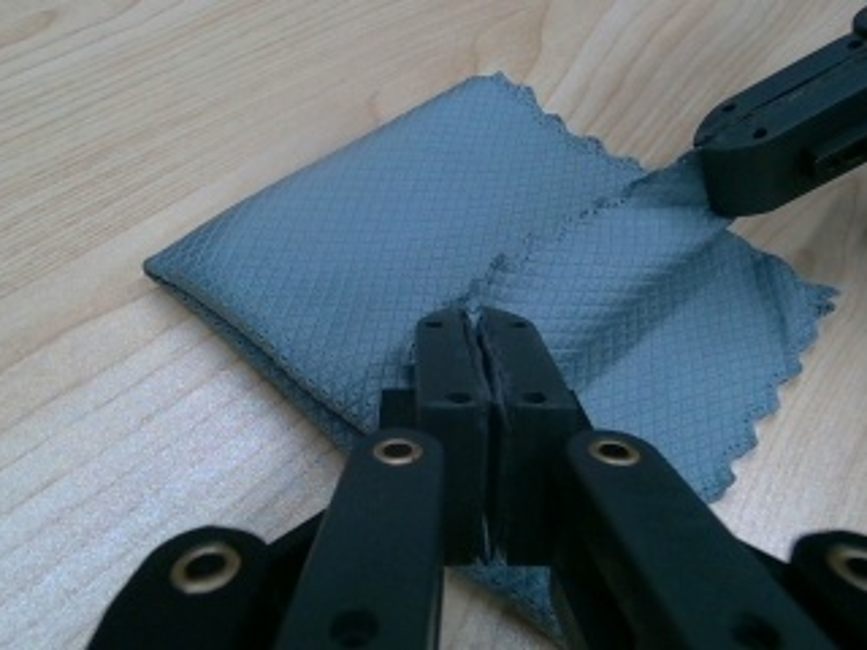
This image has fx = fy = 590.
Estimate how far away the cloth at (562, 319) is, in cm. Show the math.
Actual size ≈ 12.9 cm
Edges: (261, 193), (773, 408)
Size in the image = √((773 − 261)² + (408 − 193)²) = 555 px
Depth = focal length × actual size ÷ size in the image = 590 × 12.9 ÷ 555 = 13.7 cm
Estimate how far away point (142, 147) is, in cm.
16.1
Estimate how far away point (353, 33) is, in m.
0.21
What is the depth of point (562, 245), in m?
0.12
